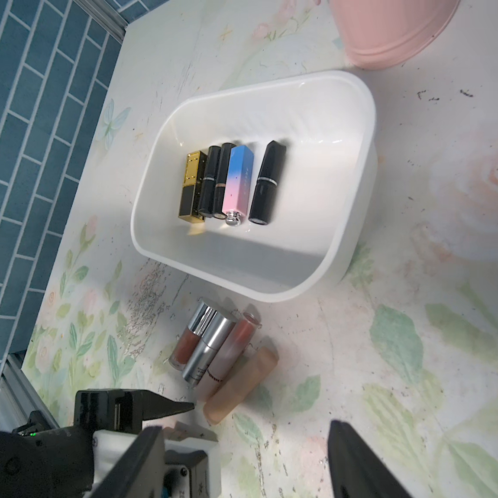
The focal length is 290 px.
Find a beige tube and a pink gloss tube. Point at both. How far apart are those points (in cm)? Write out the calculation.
Beige tube: pixel (241, 382), depth ≈ 26.2 cm
Pink gloss tube: pixel (234, 347), depth ≈ 27.6 cm
Gap across the image ≈ 2.6 cm
Depth gap = 27.6 - 26.2 = 1.4 cm
Distance = sqrt(gap across the image^2 + depth gap^2) = sqrt(2.6^2 + 1.4^2) = 3.0 cm
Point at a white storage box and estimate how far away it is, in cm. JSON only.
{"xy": [313, 202], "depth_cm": 27.6}
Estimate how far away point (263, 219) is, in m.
0.29
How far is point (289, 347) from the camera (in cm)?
26.0
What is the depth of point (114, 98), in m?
0.59
